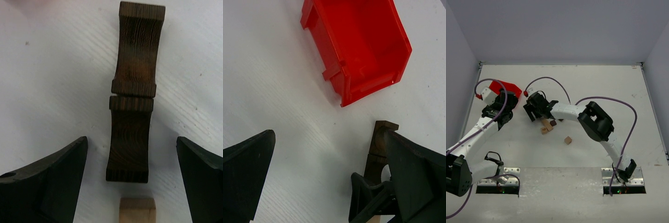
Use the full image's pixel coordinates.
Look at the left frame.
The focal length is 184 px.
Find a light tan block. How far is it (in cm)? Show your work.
Location: (137, 210)
Edge pixels: (119, 209), (155, 209)
Span in pixels = 155 - 119 = 36 px
Real span ≈ 2.9 cm
Depth = focal length · real span / span in pixels = 184 · 2.9 / 36 = 14.8 cm
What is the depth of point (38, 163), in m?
0.090
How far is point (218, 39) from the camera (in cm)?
14.6
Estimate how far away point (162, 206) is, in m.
0.155
